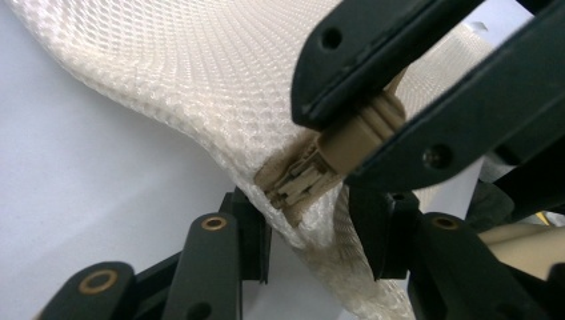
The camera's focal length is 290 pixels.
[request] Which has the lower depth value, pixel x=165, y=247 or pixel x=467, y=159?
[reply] Pixel x=467, y=159.
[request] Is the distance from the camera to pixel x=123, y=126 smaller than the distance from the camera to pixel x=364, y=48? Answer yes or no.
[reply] No.
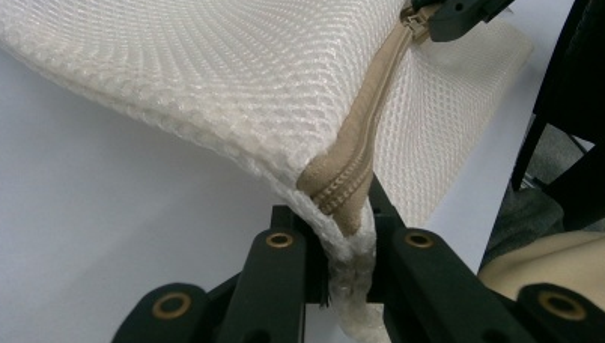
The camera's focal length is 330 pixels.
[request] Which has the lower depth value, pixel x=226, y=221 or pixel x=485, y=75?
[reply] Pixel x=226, y=221.
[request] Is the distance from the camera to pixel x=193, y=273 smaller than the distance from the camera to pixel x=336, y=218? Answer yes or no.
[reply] No.
